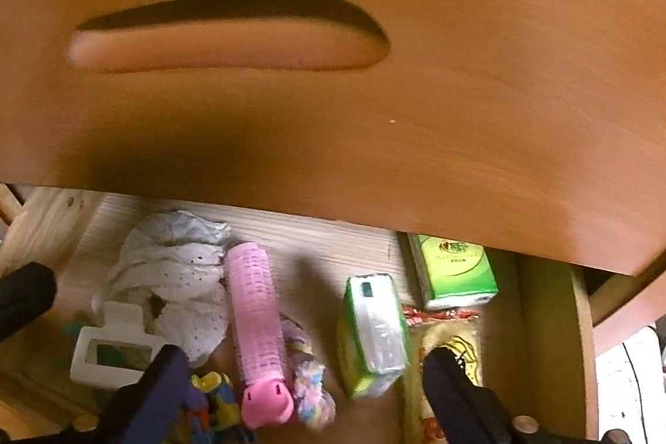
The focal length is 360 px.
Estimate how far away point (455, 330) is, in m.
0.186
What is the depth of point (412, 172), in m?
0.107
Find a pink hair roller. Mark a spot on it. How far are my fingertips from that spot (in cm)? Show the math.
Where the fingertips would meet: at (304, 349), depth ≈ 12.9 cm
Pink hair roller: at (257, 325), depth ≈ 18.3 cm
Ahead = object depth − fingertip depth = 18.3 − 12.9 = 5.4 cm
Right of the fingertips ≈ -2.4 cm
Down from the fingertips ≈ 0.3 cm
Total distance = √(ahead² + right² + down²) = √(5.4² + (-2.4)² + 0.3²) = 5.9 cm
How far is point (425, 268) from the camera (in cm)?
21.4
